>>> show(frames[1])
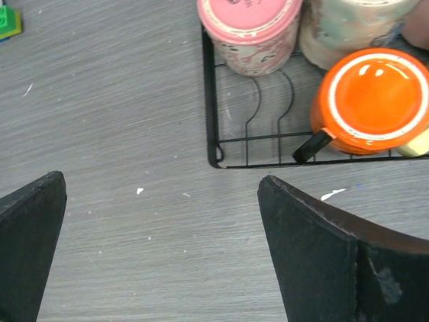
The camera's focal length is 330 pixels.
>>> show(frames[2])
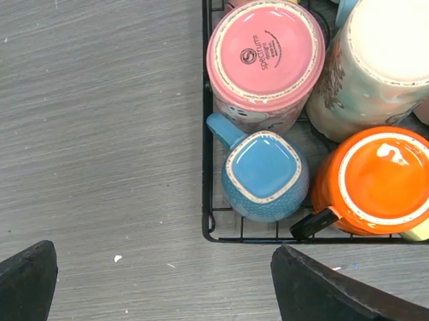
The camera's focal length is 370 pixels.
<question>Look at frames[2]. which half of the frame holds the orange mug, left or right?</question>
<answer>right</answer>
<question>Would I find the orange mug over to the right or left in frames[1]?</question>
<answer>right</answer>
